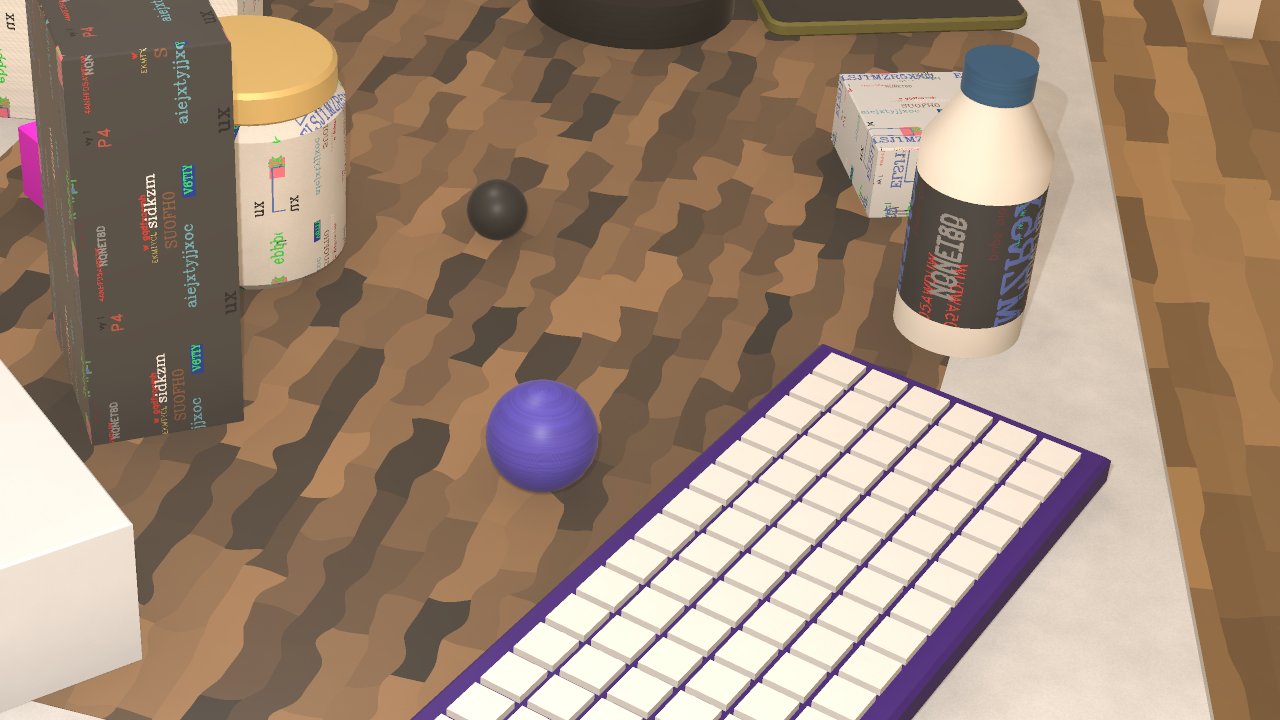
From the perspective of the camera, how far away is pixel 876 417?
0.914 metres

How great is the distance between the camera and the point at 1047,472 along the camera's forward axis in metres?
0.888

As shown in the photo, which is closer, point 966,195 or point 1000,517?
point 1000,517

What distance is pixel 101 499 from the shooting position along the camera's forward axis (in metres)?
0.766

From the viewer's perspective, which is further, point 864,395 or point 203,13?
point 864,395

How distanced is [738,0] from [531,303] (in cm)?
32.7

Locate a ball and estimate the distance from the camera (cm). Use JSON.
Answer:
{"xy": [497, 209], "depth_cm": 101.4}

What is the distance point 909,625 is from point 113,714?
0.899ft

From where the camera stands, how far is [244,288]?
3.226 ft

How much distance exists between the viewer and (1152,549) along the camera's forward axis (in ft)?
2.892

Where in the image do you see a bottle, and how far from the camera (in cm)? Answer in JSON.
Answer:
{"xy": [976, 211], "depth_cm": 94.0}

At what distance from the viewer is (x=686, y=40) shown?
3.943ft

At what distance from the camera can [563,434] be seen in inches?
33.79

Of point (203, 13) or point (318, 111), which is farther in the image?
point (318, 111)

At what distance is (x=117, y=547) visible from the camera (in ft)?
2.490

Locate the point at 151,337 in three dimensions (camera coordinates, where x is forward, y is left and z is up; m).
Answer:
(0.870, 0.184, 0.008)

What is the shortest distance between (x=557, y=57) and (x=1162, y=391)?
153.7 centimetres

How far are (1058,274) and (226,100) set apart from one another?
15.85 inches

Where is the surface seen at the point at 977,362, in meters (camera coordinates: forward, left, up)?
(0.979, -0.143, -0.001)
